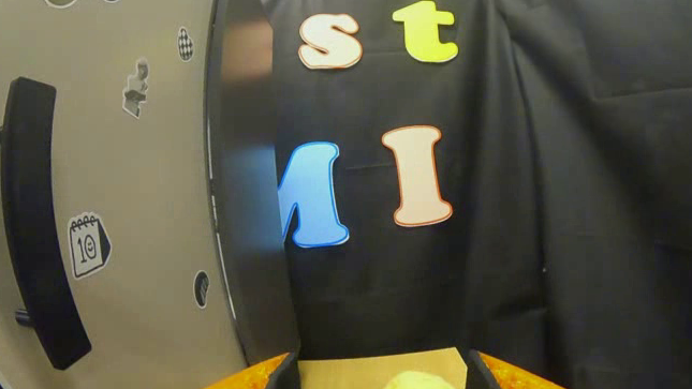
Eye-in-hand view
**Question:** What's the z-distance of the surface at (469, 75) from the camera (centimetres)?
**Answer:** around 86.5 centimetres

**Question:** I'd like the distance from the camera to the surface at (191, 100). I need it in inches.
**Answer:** around 12.9 inches

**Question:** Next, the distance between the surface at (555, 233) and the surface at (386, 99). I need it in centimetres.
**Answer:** around 57.8 centimetres

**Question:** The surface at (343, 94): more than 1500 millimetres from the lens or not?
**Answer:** no

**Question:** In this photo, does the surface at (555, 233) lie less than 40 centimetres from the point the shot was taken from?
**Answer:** no

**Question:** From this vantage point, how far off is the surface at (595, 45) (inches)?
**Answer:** around 22.2 inches

